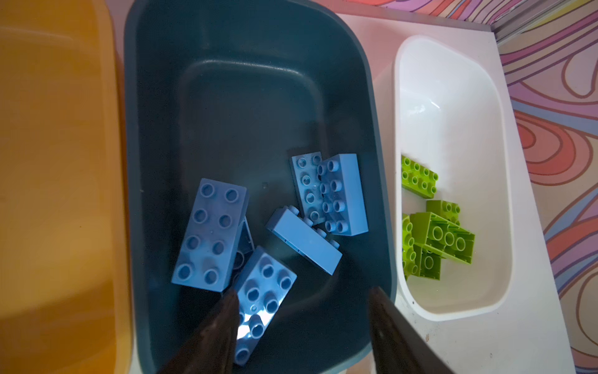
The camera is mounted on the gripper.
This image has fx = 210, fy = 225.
Relative to the TCP, is the blue lego seen at <215, 226> off to the right?
(A) Yes (B) No
(B)
Relative to the TCP, is the dark teal container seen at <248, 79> off to the right?
(A) Yes (B) No
(B)
Along the tool's up/down axis, how far is the dark teal container from the gripper's pointing line?
(A) up 0.081m (B) down 0.081m
(A)
Determine if the end effector, advanced 0.09m along its pointing direction, would still be short of the dark teal container.
(A) Yes (B) No
(A)
